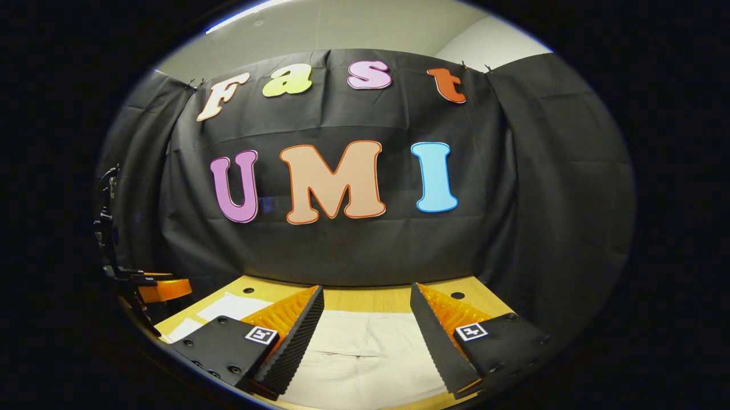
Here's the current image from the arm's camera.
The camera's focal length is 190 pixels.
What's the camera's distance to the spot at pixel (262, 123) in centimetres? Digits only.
49.0
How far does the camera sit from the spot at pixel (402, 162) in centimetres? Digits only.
54.0
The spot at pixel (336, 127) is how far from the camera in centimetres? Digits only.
51.1
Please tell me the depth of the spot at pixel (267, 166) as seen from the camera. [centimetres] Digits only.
51.1
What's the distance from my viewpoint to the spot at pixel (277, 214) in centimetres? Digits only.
54.2
